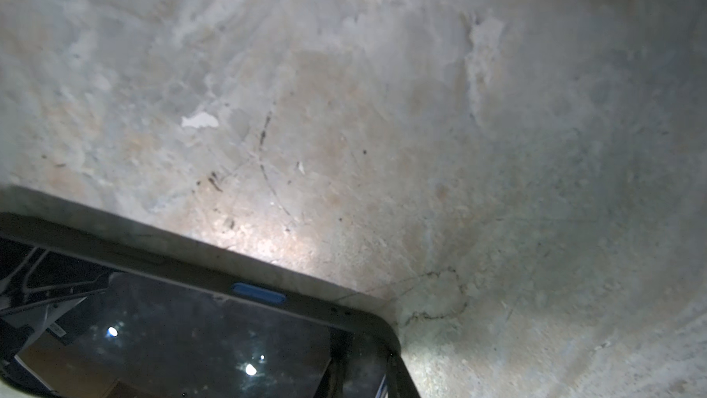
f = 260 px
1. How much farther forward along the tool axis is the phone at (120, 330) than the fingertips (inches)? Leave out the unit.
0.4
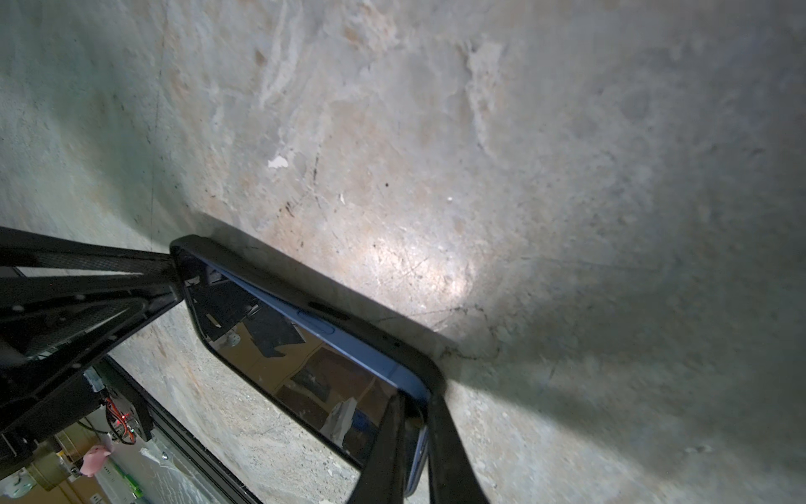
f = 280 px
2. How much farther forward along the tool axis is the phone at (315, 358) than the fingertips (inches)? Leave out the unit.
1.2
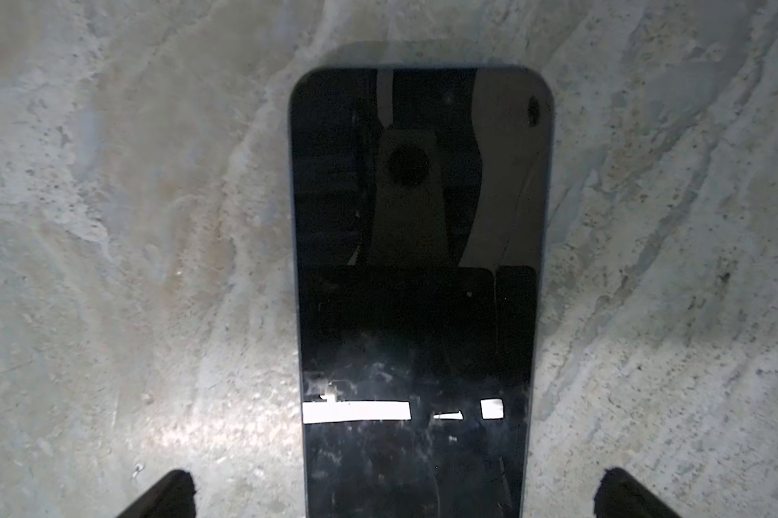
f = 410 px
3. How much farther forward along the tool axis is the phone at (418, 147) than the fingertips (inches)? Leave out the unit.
2.0
